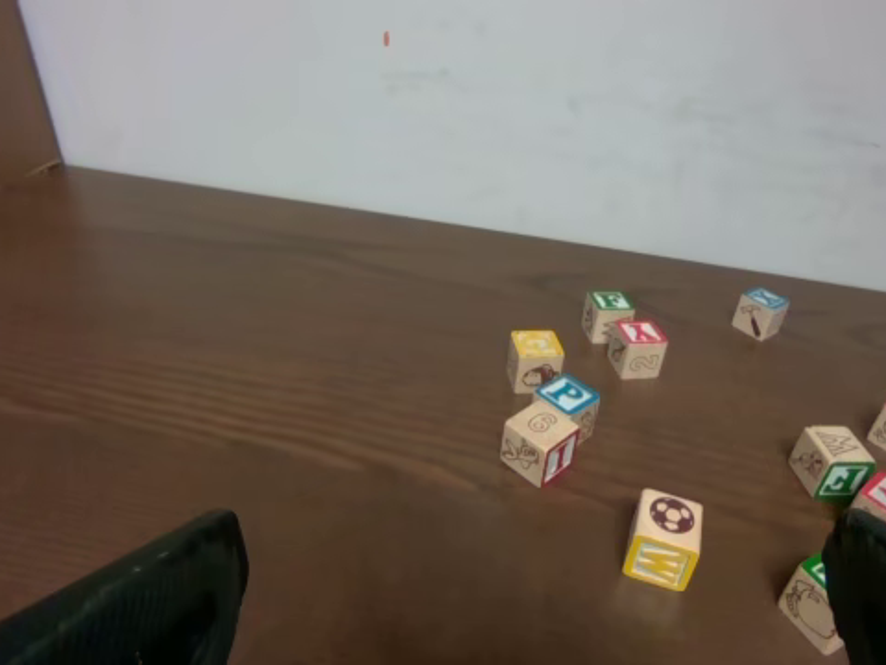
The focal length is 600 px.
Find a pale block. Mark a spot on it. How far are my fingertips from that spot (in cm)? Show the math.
Where the fingertips would meet: pixel (524, 545), depth ≈ 9.5 cm
Pale block: pixel (667, 518), depth ≈ 28.0 cm
Forward = object depth − fingertip depth = 28.0 − 9.5 = 18.5 cm
Right of the fingertips ≈ 6.5 cm
Down from the fingertips ≈ 5.3 cm
Total distance = √(forward² + right² + down²) = √(18.5² + 6.5² + 5.3²) = 20.3 cm
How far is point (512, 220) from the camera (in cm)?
61.9
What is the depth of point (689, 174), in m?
0.576
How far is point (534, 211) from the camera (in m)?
0.611
